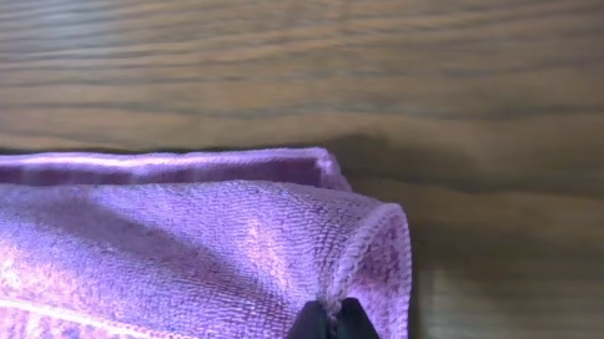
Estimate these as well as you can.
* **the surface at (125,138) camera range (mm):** 192
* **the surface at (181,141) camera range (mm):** 181
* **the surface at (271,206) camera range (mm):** 131
